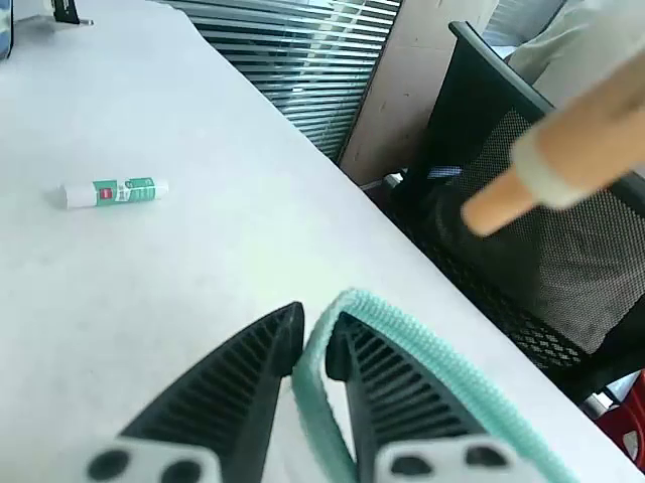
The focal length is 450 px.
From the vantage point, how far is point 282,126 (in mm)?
390

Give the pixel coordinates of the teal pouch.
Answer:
[403,326]

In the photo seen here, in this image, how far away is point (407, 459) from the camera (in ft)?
0.250

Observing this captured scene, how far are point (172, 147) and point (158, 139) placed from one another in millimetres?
11

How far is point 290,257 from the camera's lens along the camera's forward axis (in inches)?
12.59

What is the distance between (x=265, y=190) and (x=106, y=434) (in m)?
0.189

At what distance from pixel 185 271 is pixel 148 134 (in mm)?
114

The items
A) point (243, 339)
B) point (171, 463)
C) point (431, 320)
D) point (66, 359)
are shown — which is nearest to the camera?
point (171, 463)

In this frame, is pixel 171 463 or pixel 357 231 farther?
pixel 357 231

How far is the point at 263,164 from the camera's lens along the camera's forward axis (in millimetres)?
356

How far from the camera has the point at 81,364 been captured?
23.3cm

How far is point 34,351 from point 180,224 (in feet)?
0.354

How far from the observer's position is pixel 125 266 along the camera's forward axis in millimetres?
269

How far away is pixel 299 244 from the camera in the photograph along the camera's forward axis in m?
0.329

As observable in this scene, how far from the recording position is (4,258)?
0.245 metres

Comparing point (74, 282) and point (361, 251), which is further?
point (361, 251)

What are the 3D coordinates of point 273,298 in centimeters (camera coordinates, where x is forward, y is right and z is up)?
(29.8, -3.9, -3.7)

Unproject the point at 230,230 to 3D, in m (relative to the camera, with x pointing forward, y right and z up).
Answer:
(0.311, -0.071, 0.008)
